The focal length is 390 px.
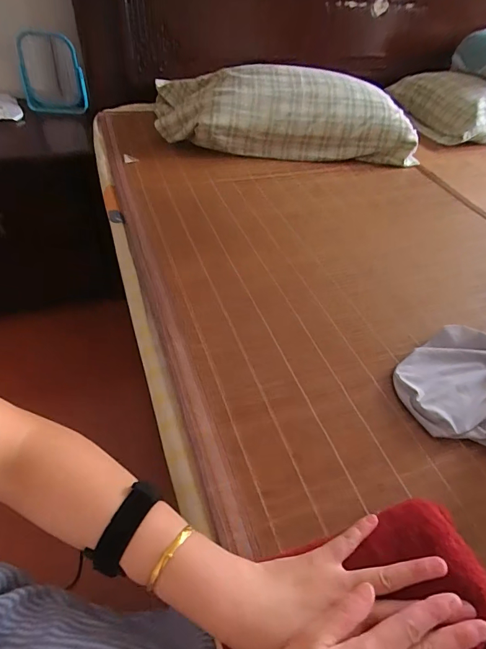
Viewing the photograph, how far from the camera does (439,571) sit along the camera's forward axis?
0.294 meters

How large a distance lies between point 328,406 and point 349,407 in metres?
0.025

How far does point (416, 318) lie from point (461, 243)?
254 millimetres

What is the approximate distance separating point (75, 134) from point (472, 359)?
111.1cm

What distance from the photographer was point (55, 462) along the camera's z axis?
30.7cm

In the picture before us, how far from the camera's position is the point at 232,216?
2.704 feet

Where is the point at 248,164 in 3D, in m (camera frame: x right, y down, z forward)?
(0.013, -0.386, 0.946)

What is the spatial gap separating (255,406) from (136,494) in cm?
20.2

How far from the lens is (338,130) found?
961 mm

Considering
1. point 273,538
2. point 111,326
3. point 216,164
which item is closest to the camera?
point 273,538

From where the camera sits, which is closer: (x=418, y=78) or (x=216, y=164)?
(x=216, y=164)

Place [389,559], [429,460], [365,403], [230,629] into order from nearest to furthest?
[230,629]
[389,559]
[429,460]
[365,403]

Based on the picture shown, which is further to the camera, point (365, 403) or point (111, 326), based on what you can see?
point (111, 326)

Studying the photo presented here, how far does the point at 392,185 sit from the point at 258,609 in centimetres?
90.6

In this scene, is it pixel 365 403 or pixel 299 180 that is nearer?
pixel 365 403

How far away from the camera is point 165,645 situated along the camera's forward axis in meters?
0.385

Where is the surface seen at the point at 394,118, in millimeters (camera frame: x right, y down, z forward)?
(375, -511, 970)

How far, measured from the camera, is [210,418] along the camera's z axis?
468mm

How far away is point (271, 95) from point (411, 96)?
63.7 centimetres

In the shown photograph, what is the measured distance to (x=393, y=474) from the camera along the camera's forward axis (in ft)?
1.416

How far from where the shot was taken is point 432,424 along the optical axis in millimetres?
468

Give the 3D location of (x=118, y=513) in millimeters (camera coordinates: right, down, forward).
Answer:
(-97, 147, 305)

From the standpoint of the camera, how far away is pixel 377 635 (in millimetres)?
270
